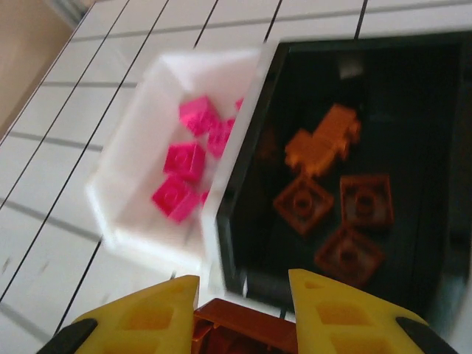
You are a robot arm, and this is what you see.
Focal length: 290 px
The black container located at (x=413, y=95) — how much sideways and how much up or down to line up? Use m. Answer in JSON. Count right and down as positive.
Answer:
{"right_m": 0.122, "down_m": -0.035}
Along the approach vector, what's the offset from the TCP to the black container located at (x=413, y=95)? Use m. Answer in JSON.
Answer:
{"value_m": 0.141}
